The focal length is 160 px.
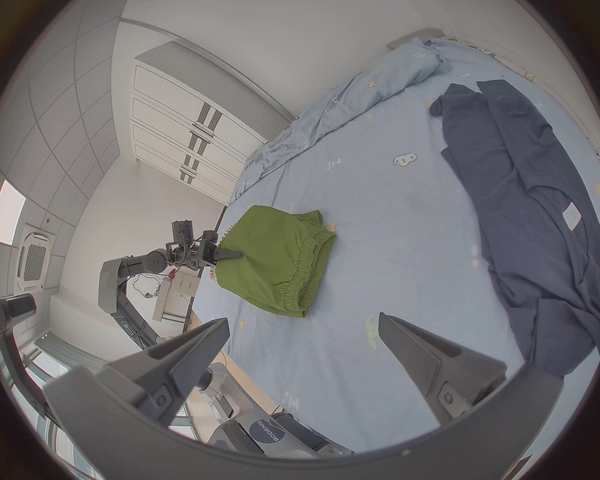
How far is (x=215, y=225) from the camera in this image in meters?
3.363

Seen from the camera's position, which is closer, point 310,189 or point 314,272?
point 314,272

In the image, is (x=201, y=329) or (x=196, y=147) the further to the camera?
(x=196, y=147)

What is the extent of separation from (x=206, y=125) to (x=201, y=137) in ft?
0.600

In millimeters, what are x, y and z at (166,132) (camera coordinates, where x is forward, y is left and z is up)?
(1223, 1423, 1159)

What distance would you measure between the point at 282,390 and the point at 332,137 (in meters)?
0.803

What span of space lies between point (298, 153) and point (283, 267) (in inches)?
23.41

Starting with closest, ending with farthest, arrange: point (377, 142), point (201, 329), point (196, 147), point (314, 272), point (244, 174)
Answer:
point (201, 329), point (314, 272), point (377, 142), point (244, 174), point (196, 147)

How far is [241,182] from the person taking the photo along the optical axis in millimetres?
1168

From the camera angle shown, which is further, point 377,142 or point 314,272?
point 377,142

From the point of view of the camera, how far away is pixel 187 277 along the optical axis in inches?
111.81

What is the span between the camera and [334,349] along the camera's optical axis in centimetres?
25.2

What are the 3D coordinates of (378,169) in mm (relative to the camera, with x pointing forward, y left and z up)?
(341, -188, 168)

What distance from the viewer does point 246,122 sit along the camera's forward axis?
1151mm

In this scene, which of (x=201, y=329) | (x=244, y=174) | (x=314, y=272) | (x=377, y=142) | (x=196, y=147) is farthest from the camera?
(x=196, y=147)

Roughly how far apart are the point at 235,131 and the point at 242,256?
1.403 m

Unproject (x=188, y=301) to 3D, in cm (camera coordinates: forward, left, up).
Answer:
(286.6, 232.4, -127.0)

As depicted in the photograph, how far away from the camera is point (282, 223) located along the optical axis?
1.288 ft

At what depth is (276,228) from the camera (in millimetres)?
390

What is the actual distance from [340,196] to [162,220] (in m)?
3.608

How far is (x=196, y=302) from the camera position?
3.383 feet

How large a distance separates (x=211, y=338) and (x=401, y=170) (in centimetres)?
40.0

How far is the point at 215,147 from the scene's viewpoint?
1415mm
